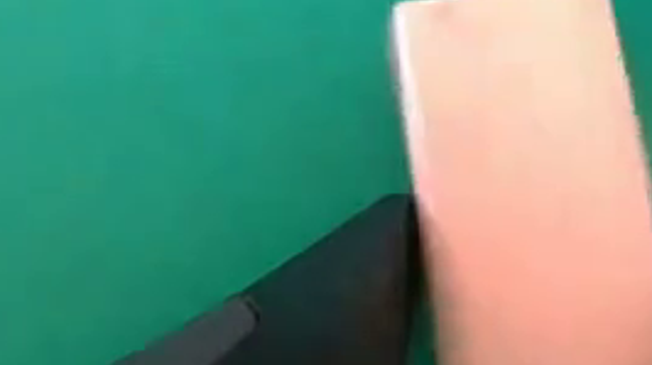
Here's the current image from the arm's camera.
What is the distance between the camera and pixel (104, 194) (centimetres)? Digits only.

12.0

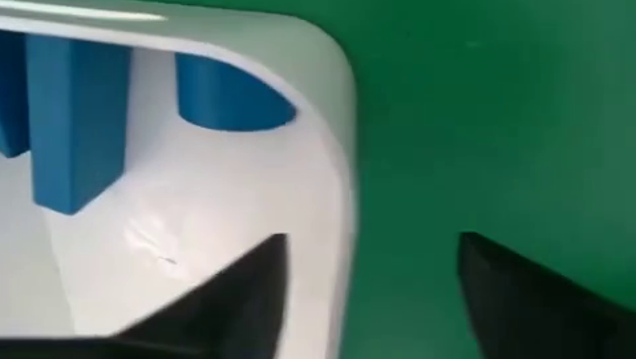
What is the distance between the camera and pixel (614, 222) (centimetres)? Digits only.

15.5

